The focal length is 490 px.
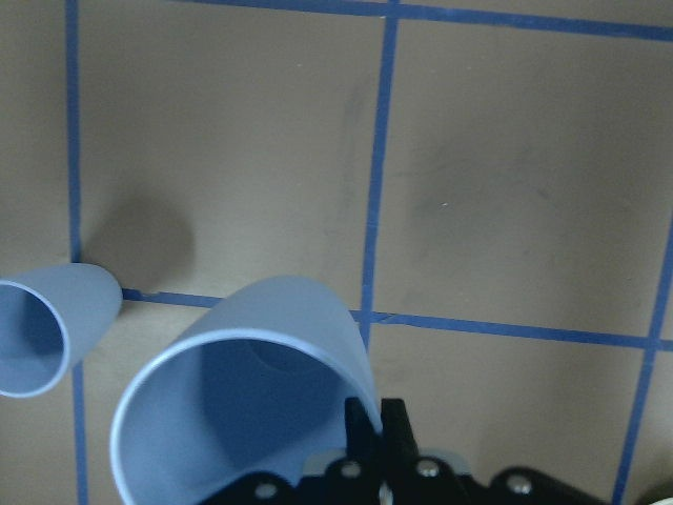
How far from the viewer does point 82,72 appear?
379mm

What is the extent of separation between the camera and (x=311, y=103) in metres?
0.38

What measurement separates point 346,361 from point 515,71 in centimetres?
30.8

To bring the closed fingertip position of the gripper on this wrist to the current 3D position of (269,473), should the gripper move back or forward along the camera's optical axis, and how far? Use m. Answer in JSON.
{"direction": "back", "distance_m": 0.051}

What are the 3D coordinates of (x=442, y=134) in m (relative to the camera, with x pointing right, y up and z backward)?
(0.079, 0.091, -0.376)

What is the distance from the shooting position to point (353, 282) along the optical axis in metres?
0.40

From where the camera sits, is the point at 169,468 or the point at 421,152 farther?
the point at 421,152

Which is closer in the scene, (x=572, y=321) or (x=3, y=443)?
(x=572, y=321)

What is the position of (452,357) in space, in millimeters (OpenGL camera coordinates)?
(96, -88, -411)

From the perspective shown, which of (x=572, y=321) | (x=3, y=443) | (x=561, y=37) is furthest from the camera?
(x=3, y=443)

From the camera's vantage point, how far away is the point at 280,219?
1.294 ft

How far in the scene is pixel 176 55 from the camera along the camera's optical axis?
37.3 centimetres

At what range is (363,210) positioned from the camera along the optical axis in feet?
1.28

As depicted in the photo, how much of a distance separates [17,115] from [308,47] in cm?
23.8

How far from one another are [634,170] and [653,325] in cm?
12.8

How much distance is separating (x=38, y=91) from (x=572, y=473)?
54.8cm

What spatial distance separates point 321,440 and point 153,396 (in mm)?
67

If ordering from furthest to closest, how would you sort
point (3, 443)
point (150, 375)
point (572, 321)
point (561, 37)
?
point (3, 443) > point (572, 321) > point (561, 37) > point (150, 375)

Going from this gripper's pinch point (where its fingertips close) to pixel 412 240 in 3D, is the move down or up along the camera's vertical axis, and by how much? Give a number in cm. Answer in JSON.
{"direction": "up", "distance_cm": 6.7}

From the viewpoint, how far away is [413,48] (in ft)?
1.20

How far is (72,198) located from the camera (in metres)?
0.40

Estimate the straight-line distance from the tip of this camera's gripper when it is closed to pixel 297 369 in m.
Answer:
0.08

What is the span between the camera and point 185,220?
1.307 ft

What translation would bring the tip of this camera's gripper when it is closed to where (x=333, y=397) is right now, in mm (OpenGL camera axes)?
(-14, -5, -51)

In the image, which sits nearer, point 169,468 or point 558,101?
point 169,468

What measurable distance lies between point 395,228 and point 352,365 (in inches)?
10.19

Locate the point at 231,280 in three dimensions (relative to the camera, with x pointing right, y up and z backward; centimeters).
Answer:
(-8.9, -2.3, -40.6)
